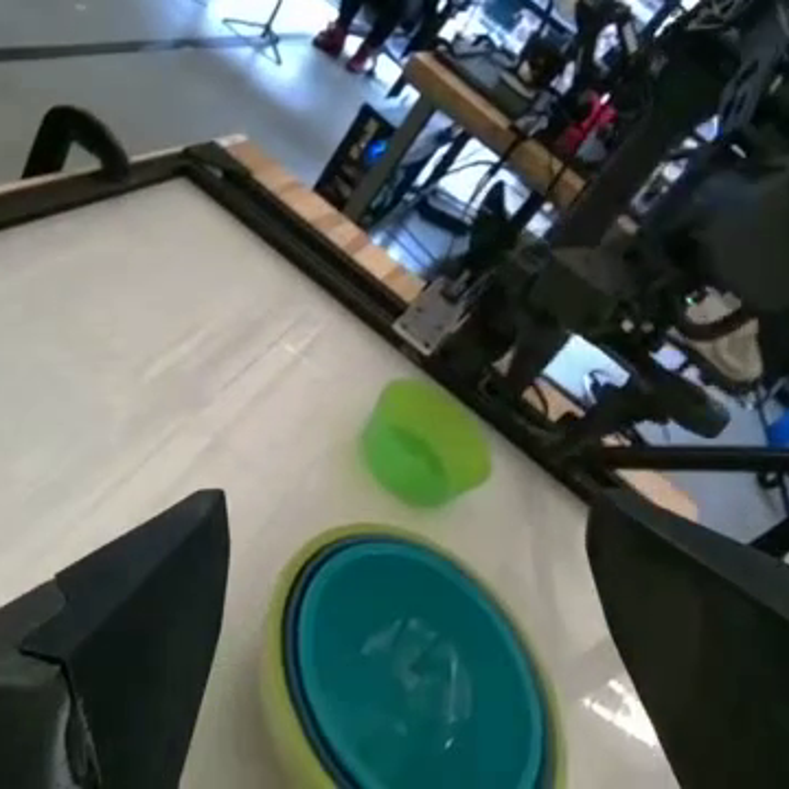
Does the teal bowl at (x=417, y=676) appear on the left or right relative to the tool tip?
Right for the teal bowl at (x=417, y=676).
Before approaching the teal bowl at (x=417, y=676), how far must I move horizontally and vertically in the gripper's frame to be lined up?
Move 1.2 in to the right and 9.0 in down.
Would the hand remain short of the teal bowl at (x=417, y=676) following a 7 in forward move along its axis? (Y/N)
Y.
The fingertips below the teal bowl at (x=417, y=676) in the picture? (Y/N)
N.
